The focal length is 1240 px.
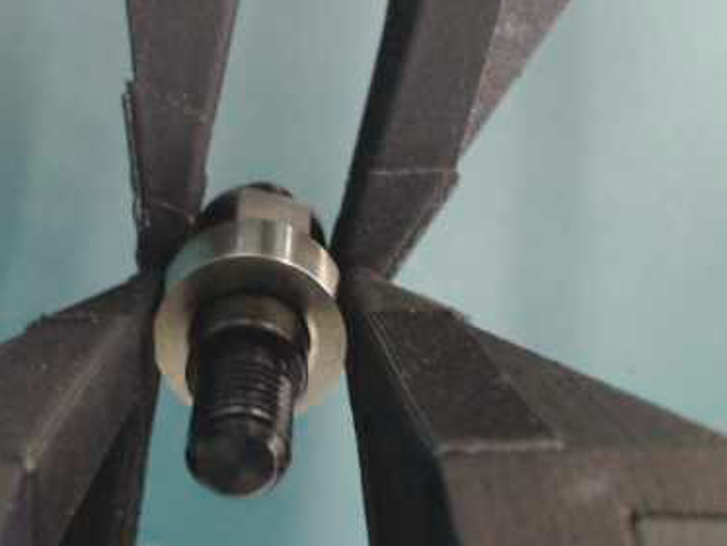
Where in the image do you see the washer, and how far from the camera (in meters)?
(195, 293), 0.156 meters

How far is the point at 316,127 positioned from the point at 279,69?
2.1 centimetres

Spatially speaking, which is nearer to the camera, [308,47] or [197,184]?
[197,184]

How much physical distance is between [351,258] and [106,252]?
0.427ft

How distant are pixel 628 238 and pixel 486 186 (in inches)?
1.59

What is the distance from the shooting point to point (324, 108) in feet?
1.133

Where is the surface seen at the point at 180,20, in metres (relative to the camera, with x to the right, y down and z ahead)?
(-0.024, -0.033, 0.159)

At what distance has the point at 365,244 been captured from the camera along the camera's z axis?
0.174 m

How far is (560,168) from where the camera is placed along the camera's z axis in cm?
34.2

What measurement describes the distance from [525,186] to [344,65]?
6.3cm

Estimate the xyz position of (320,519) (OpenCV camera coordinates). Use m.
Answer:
(-0.009, 0.051, 0.260)

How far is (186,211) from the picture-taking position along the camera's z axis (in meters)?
0.172

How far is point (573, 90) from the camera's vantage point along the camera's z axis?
35.9 centimetres

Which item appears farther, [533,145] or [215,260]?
[533,145]

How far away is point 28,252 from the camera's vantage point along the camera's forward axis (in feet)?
0.937

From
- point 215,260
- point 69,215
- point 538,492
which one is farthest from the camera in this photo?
point 69,215

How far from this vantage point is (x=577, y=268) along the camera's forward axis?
12.74 inches

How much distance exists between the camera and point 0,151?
11.79 inches

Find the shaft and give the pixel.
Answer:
[240, 394]
